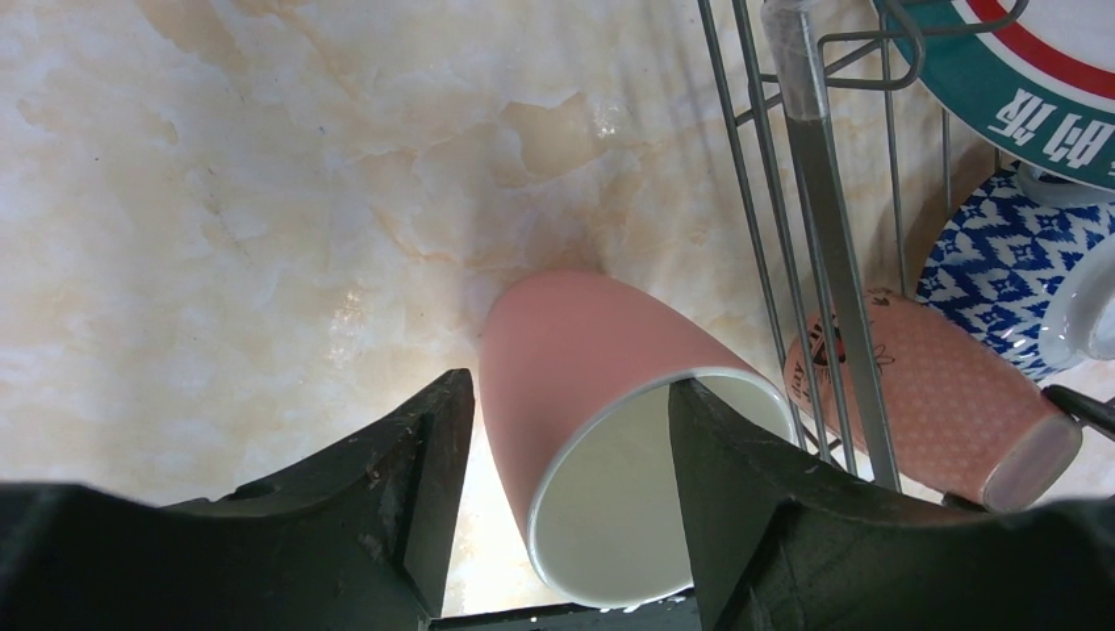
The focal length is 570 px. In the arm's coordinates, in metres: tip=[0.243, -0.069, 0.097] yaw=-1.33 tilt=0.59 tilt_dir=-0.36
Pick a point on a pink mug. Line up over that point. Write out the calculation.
Pink mug: pixel (591, 347)
Where the gripper would land: (566, 388)
Offset right in the image ≈ 0.008 m
Offset up in the image ≈ 0.008 m
Image right, in the arm's axes = (cos(yaw), sin(yaw)) = (cos(-1.33), sin(-1.33)) = (0.238, -0.971)
Image up, in the arm's axes = (-sin(yaw), cos(yaw)) = (0.971, 0.238)
Move = offset right × image right + offset up × image up = 0.008 × (0.238, -0.971) + 0.008 × (0.971, 0.238) = (0.010, -0.006) m
Goal = tip + move = (0.243, -0.069) + (0.010, -0.006) = (0.253, -0.075) m
Length of the move = √(0.010² + (-0.006)²) = 0.012 m
Already lined up (within 0.02 m)? 0.012 < 0.02, so yes
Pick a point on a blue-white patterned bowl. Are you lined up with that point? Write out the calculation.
Blue-white patterned bowl: pixel (1015, 281)
Where the gripper would land: (566, 388)
Offset right in the image ≈ 0.215 m
Offset up in the image ≈ -0.004 m
Image right, in the arm's axes = (cos(yaw), sin(yaw)) = (cos(-1.33), sin(-1.33)) = (0.238, -0.971)
Image up, in the arm's axes = (-sin(yaw), cos(yaw)) = (0.971, 0.238)
Move = offset right × image right + offset up × image up = 0.215 × (0.238, -0.971) + (-0.004) × (0.971, 0.238) = (0.047, -0.210) m
Goal = tip + move = (0.243, -0.069) + (0.047, -0.210) = (0.290, -0.279) m
Length of the move = √(0.047² + (-0.210)²) = 0.215 m
Lined up (within 0.02 m)? 0.215 ≥ 0.02, so no
